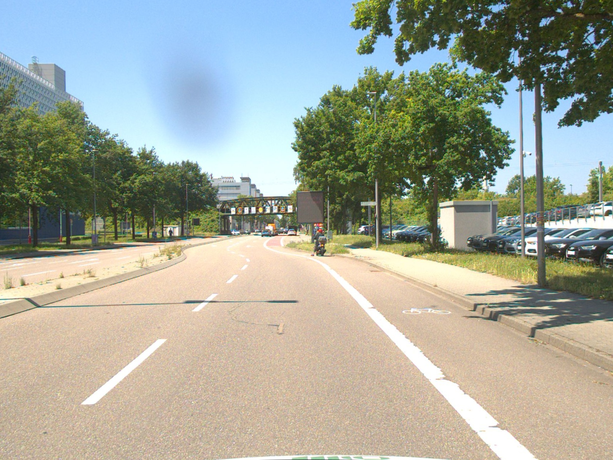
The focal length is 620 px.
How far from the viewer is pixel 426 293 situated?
14.8m

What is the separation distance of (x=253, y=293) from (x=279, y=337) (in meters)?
6.33

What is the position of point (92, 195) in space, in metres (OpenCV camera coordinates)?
(-24.12, -3.71, 69.77)

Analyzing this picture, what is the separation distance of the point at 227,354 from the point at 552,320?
5103 mm

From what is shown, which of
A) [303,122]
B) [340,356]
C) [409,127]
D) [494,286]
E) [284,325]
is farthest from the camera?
[303,122]

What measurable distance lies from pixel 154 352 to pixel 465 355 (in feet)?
12.6

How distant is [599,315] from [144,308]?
26.4 ft

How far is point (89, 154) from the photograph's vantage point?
73.2 meters

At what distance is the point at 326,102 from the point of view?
5329 cm

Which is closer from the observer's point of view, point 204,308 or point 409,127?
point 204,308

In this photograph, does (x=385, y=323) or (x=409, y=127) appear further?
(x=409, y=127)

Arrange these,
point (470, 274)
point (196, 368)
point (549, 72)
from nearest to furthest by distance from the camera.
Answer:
1. point (196, 368)
2. point (549, 72)
3. point (470, 274)

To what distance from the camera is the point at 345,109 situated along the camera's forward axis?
4803cm

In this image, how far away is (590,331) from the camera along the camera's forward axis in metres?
8.46

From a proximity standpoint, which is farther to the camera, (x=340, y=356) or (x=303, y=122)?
(x=303, y=122)

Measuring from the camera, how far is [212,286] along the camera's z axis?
1671 centimetres

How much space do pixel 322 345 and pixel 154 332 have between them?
2603mm

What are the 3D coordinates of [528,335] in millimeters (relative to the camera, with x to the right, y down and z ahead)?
(3212, 1462, 8948)

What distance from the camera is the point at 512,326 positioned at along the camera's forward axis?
9.87 metres

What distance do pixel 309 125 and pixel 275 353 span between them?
135 feet

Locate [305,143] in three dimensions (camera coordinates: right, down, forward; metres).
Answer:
(-0.03, -6.36, 47.87)

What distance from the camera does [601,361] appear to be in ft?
23.3

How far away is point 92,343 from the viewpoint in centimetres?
828
